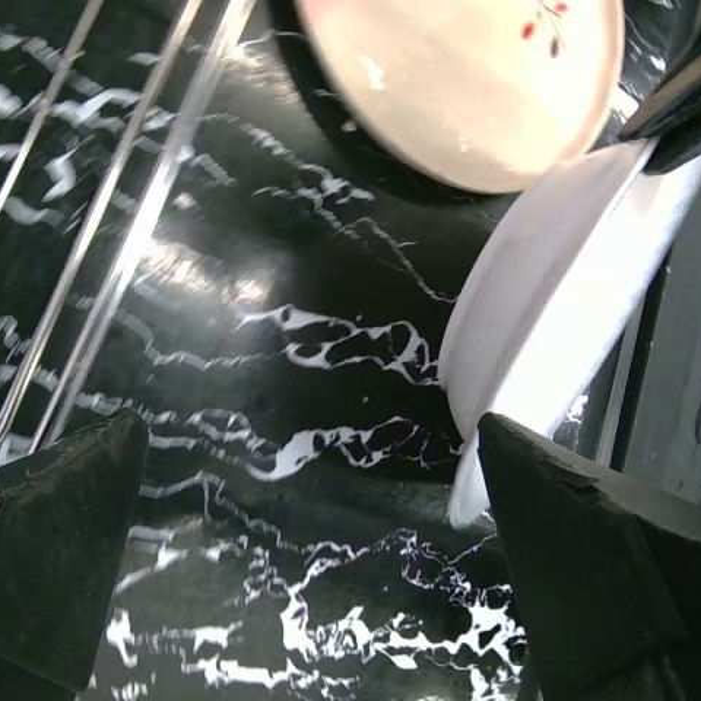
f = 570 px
In photo terms, if a rope tied to the plate at 482,91 is pulled leftwards, does the plate at 482,91 move toward the centre or away from the centre? -> toward the centre
To push the plate at 482,91 out of the shot without it ever being centred, should the camera turn left or right? -> left
